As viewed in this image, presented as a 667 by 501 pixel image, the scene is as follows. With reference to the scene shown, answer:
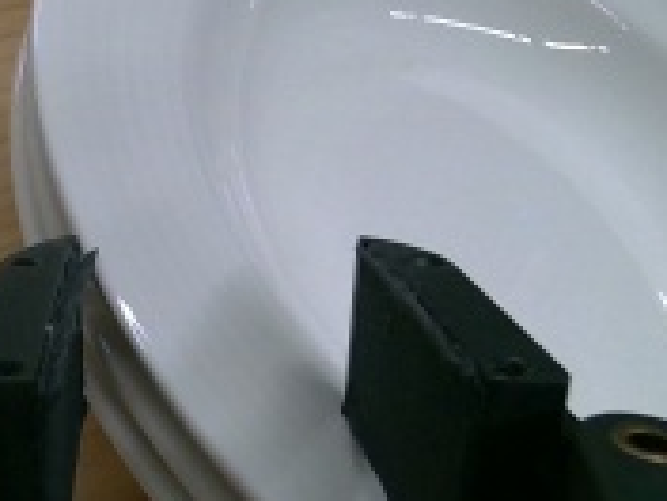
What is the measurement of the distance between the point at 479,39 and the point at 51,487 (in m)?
0.18

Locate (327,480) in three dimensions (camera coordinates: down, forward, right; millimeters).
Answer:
(26, 93, -1)

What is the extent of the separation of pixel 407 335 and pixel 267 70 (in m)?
0.11

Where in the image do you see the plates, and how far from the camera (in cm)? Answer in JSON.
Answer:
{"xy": [517, 130], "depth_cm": 22.0}

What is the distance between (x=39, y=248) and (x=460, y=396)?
4.7 centimetres

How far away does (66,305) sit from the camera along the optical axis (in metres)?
0.08

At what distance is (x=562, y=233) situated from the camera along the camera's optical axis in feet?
0.70

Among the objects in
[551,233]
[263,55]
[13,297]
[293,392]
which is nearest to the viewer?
[13,297]

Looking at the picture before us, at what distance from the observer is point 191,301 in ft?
0.32

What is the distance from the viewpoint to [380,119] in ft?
0.65

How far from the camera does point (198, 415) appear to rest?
3.54 inches

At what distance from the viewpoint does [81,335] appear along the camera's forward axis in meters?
0.09

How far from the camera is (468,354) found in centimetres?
7.7

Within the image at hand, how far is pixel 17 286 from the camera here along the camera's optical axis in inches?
3.16

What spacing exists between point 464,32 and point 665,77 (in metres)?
0.05

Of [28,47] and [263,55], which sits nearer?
[28,47]

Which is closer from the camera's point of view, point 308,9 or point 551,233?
point 308,9

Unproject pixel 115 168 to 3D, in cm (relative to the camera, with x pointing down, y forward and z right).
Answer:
(-1.1, 10.3, -2.8)
